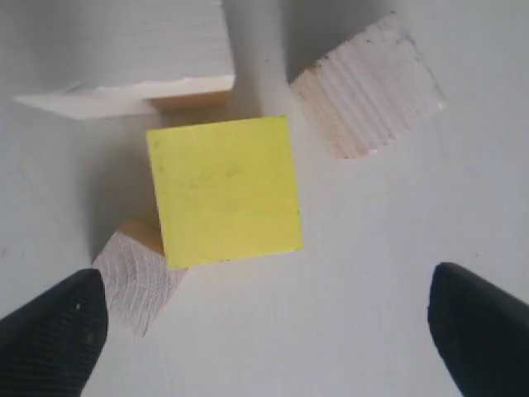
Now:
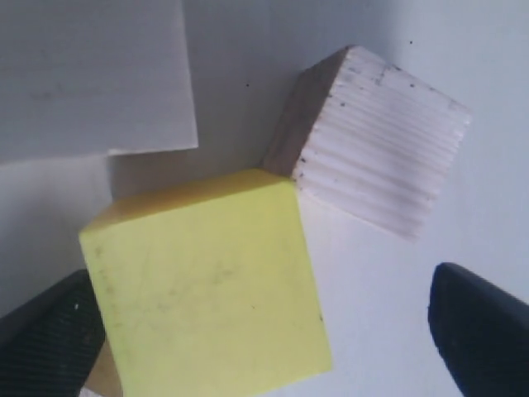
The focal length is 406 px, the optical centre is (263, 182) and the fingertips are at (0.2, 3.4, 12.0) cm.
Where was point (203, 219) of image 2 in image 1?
[224, 133]
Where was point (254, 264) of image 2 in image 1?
[256, 165]
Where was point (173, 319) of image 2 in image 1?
[199, 195]
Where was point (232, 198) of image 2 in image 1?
[245, 120]
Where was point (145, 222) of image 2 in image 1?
[186, 129]
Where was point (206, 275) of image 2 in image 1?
[222, 171]
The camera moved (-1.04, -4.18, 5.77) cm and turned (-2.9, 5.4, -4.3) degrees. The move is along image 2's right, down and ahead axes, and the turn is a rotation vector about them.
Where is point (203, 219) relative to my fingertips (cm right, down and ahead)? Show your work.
In image 1: (224, 133)
Lens distortion: small
Without the rotation = (224, 133) rotated by (2.9, -5.4, 4.3) degrees = (189, 107)
Shift in y = 107 - 219 = -112 px
Pixels from centre = 107 - 182 = -75 px
Depth = (focal length * move down - pixels from centre * move ahead) / shift = (406 * (-4.18) - (-75) * 5.77) / (-112) = (-1697.08 - (-432.75)) / (-112) = -1264.33 / (-112) = 11.3 cm
Right of the camera = (x - centre x) * depth / focal length = (203 - 263) * 11.3 / 406 = -1.7 cm
Down from the camera = (y - centre y) * depth / focal length = (219 - 182) * 11.3 / 406 = 1.0 cm
From the fingertips = (right, down, depth) - fingertips = (-1.7, 1.0, 11.3) - (0.2, 3.4, 12.0) = (-1.9, -2.4, -0.7) cm
Would closing now pinch that exact spot? no
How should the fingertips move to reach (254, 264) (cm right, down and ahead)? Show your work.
In image 1: (256, 165)
Lens distortion: small
Without the rotation = (256, 165) rotated by (2.9, -5.4, 4.3) degrees = (220, 142)
Shift in y = 142 - 264 = -122 px
Pixels from centre = 142 - 182 = -40 px
Depth = (focal length * move down - pixels from centre * move ahead) / shift = (406 * (-4.18) - (-40) * 5.77) / (-122) = (-1697.08 - (-230.8)) / (-122) = -1466.28 / (-122) = 12.0 cm
Right of the camera = (x - centre x) * depth / focal length = (254 - 263) * 12.0 / 406 = -0.3 cm
Down from the camera = (y - centre y) * depth / focal length = (264 - 182) * 12.0 / 406 = 2.4 cm
From the fingertips = (right, down, depth) - fingertips = (-0.3, 2.4, 12.0) - (0.2, 3.4, 12.0) = (-0.5, -1.0, 0.0) cm
Would closing now pinch that exact spot? yes
